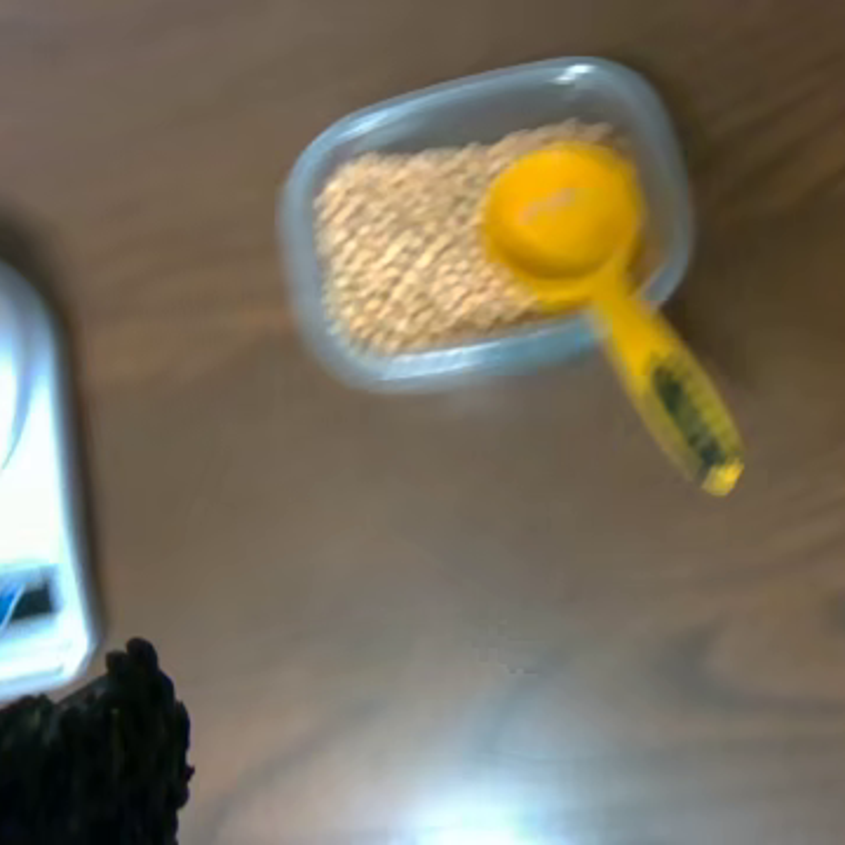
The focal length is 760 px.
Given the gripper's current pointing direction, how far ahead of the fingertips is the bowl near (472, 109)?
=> 0.276 m
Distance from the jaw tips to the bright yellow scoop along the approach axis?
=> 0.245 m
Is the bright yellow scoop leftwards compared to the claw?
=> no
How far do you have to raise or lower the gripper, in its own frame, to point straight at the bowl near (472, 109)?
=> up 0.057 m
